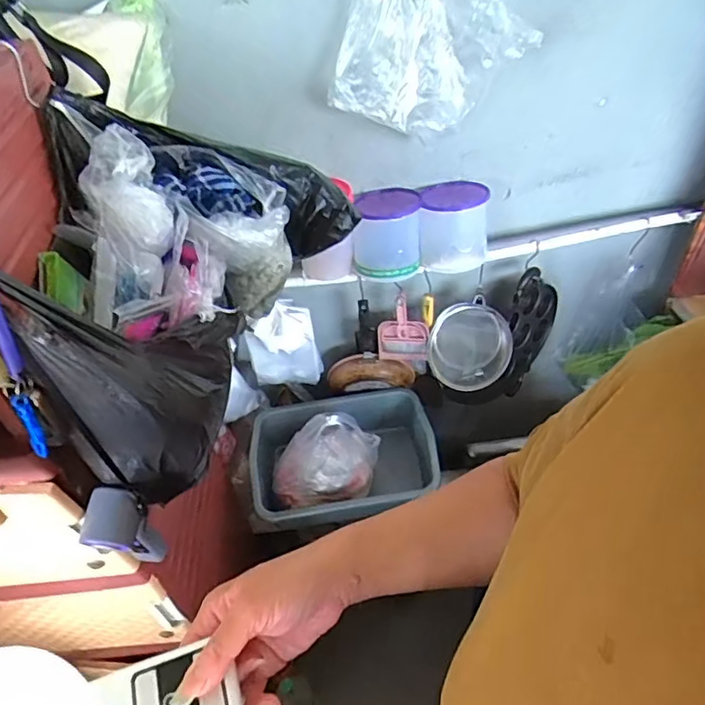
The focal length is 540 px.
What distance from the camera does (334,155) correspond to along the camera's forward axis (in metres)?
1.123

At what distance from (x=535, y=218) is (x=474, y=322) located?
0.884 feet

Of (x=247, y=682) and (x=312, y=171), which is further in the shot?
(x=312, y=171)

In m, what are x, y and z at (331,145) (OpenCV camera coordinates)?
(-0.043, -0.419, 1.092)

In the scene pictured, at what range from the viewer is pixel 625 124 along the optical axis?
110.9cm

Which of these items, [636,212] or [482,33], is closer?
[482,33]

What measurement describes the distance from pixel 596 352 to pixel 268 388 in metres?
0.879

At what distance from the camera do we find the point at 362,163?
1.137m

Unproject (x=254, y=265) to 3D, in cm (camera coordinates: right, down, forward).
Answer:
(-12.8, -11.4, 70.5)

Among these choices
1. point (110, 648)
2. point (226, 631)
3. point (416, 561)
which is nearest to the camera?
point (226, 631)

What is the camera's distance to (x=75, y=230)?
605mm

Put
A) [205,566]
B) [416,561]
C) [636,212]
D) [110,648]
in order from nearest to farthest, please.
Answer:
1. [416,561]
2. [110,648]
3. [636,212]
4. [205,566]

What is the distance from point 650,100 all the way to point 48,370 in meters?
1.175

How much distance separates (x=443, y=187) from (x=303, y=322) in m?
0.418

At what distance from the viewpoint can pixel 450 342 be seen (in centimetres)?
126.8

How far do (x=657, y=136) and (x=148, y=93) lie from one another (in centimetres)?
101.2

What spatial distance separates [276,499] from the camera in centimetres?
122.0

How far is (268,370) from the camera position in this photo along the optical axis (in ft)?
4.327

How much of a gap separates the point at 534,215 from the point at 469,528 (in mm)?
947

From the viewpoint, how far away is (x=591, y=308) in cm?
136.9

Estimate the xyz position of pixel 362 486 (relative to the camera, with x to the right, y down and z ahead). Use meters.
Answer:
(0.024, 0.304, 1.223)

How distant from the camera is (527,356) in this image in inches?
56.94

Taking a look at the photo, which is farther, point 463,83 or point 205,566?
point 205,566
